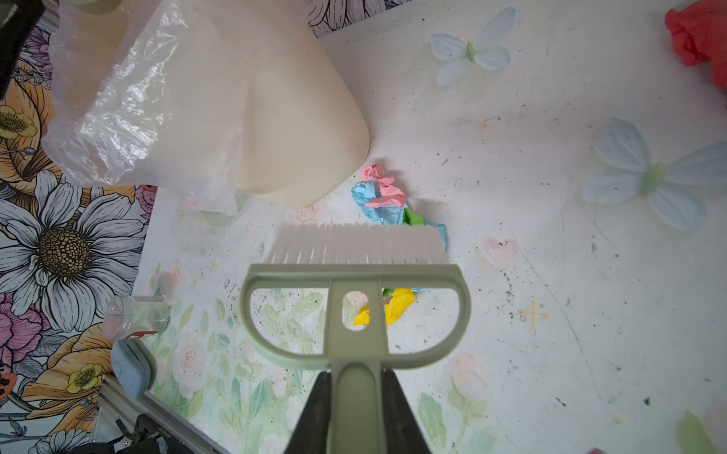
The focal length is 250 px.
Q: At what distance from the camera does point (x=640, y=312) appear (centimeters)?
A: It's about 22.1 cm away.
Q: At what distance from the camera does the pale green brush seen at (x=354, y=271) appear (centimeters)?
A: It's about 12.5 cm away.
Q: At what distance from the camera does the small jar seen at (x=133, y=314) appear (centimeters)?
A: It's about 50.2 cm away.
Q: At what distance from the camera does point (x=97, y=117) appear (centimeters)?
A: It's about 18.3 cm away.
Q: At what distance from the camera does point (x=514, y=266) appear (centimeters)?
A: It's about 27.1 cm away.
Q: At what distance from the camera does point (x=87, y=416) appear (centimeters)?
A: It's about 61.9 cm away.
